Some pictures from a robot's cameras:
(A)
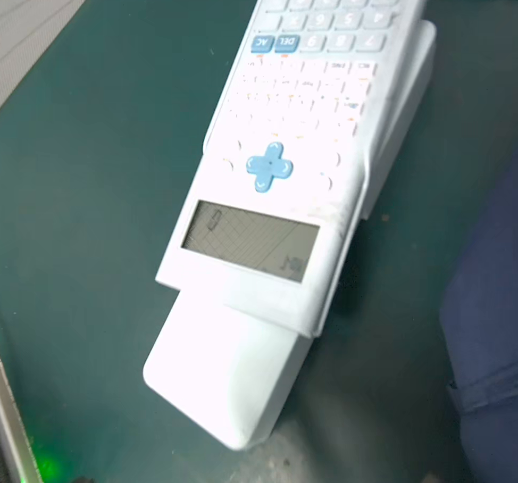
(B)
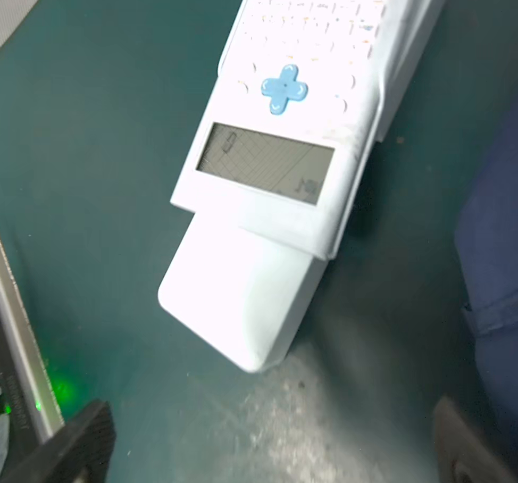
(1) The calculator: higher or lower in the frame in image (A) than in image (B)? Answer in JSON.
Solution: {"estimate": "lower"}
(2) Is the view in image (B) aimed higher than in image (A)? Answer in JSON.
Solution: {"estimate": "no"}
